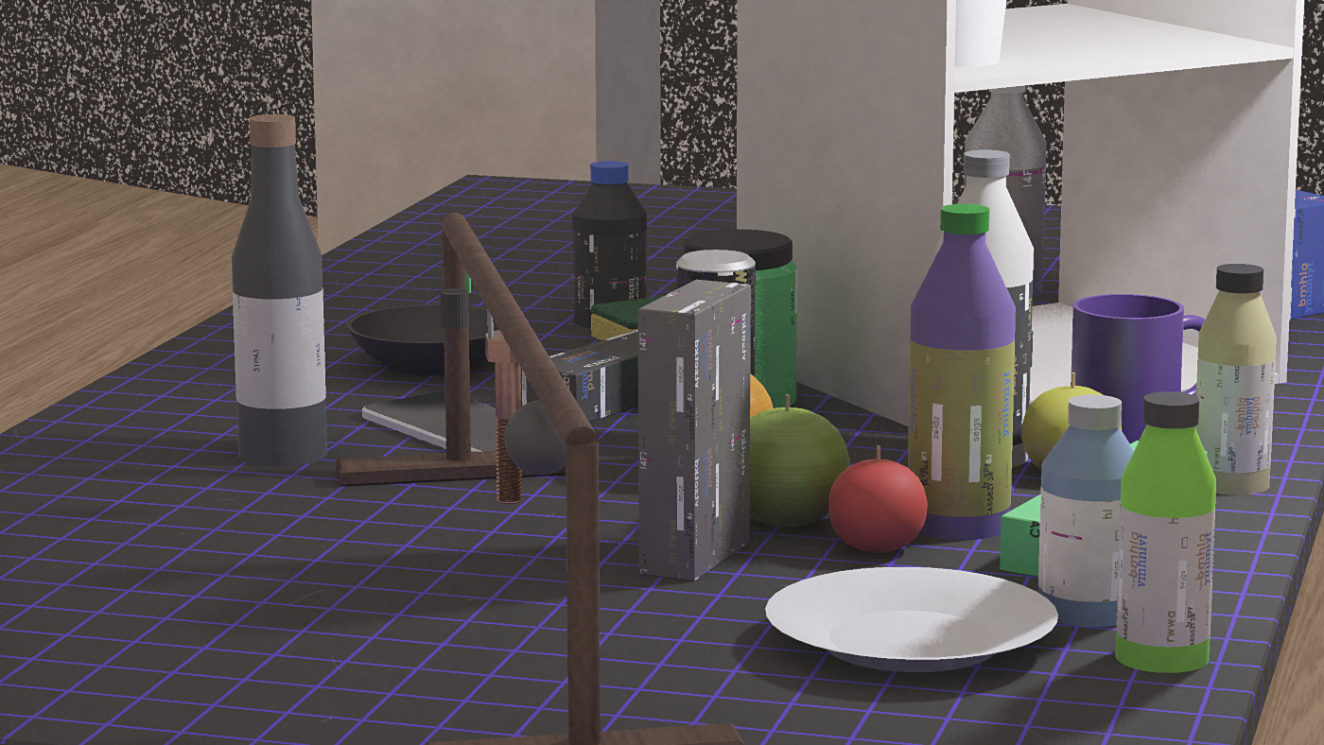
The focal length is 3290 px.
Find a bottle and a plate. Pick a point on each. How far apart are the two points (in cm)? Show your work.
Bottle: at (1237, 382), depth ≈ 211.6 cm
Plate: at (912, 616), depth ≈ 188.3 cm
Difference across the image ≈ 26.3 cm
Depth difference = 211.6 - 188.3 = 23.3 cm
Total distance = √(difference across the image² + depth difference²) = √(26.3² + 23.3²) = 35.1 cm
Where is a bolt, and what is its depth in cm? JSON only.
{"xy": [503, 412], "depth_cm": 199.0}
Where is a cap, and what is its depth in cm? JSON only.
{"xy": [454, 308], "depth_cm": 207.4}
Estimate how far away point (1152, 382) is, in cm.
222.9
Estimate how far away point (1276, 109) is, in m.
2.379
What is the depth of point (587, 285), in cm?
257.9
